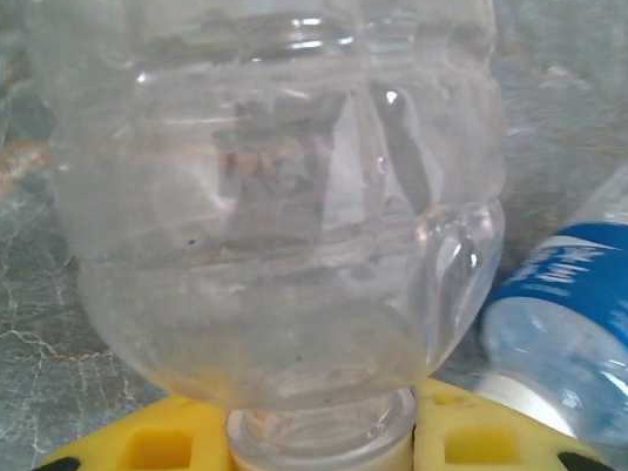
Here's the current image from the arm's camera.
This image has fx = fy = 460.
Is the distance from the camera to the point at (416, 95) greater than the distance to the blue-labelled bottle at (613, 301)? Yes.
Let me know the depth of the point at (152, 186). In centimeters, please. 12.1 centimeters.
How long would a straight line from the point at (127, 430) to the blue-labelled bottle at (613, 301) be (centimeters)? 13.2 centimeters.
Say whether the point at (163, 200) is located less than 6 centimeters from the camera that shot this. No.
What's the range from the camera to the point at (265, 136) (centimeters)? 13.5 centimeters.
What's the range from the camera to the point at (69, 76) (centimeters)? 11.9 centimeters.
